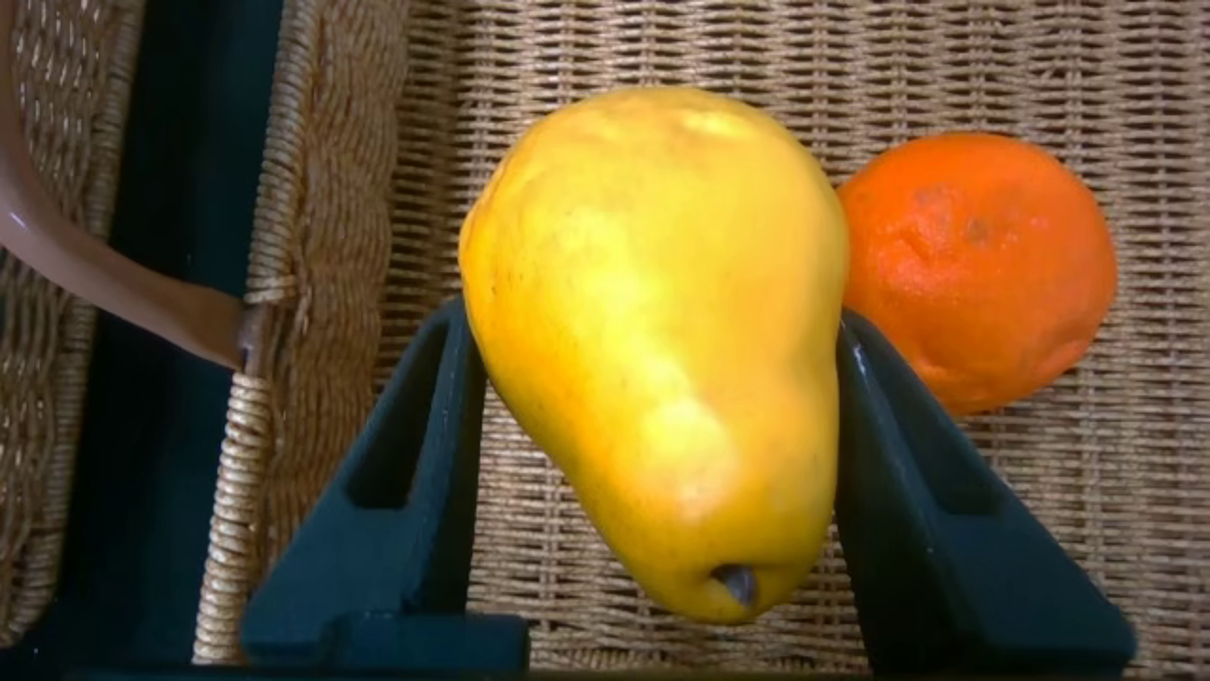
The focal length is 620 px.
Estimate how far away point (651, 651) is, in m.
0.19
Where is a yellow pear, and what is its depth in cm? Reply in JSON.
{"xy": [653, 243], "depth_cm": 8.9}
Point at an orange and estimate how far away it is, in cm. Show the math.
Pixel: (980, 265)
Opposite edges: (880, 157), (1078, 359)
Apparent span = sqrt((1078 - 880)^2 + (359 - 157)^2) = 283 px
Real span ≈ 6.5 cm
Distance from the camera = focal length * real span / apparent span = 620 * 6.5 / 283 = 14.2 cm
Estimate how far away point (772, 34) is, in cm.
21.7
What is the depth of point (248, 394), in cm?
14.1
